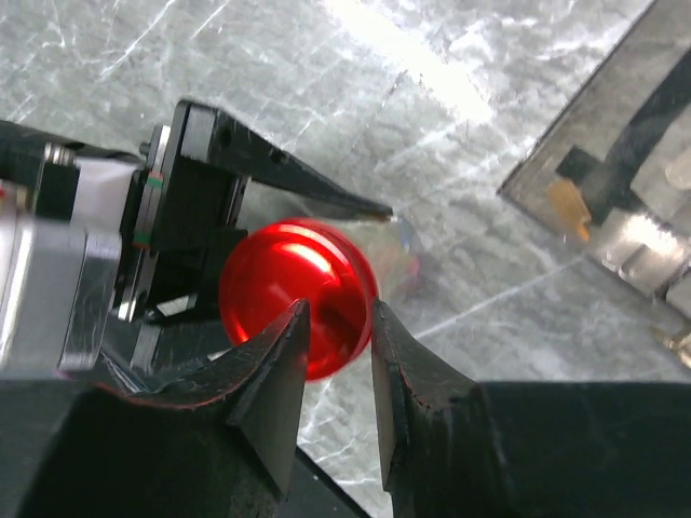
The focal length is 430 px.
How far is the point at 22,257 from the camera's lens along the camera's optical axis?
10.9 cm

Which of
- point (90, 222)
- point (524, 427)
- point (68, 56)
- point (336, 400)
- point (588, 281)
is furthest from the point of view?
point (68, 56)

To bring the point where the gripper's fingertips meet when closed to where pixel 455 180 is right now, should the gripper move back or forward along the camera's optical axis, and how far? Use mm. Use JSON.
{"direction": "forward", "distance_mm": 107}

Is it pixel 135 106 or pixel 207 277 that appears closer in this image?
pixel 207 277

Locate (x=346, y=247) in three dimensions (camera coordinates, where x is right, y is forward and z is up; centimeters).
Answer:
(-0.3, 15.9, 0.3)

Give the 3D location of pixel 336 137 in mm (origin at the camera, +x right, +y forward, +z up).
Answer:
(-11, 275, 77)

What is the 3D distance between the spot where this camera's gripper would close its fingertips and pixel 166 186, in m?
0.083

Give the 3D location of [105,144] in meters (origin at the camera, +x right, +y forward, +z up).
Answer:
(-0.197, 0.335, 0.090)

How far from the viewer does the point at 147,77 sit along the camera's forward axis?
0.313m

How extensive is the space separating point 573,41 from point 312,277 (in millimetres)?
193

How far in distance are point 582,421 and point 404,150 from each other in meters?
0.244

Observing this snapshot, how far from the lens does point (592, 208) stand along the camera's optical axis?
9.19 inches

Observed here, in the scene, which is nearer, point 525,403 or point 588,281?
point 525,403

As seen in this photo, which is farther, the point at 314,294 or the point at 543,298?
the point at 543,298

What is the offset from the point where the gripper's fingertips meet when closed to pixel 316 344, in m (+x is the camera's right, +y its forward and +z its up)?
(-0.009, 0.012, -0.015)

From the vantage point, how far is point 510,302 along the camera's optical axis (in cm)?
25.6

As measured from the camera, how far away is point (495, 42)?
0.238 metres

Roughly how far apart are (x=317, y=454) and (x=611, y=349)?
0.212 m

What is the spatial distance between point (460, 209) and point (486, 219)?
0.64 inches

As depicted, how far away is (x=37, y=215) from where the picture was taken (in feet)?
0.361

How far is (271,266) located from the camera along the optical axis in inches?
6.55

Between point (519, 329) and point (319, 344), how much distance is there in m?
0.149

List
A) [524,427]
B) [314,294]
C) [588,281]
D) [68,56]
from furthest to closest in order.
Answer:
[68,56] > [588,281] > [314,294] > [524,427]

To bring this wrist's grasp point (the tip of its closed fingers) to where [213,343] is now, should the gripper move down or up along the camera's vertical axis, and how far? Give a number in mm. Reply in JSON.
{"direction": "down", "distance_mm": 22}

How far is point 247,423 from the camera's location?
0.066 m

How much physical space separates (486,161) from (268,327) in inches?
7.26

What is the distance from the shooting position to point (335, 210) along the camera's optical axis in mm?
281
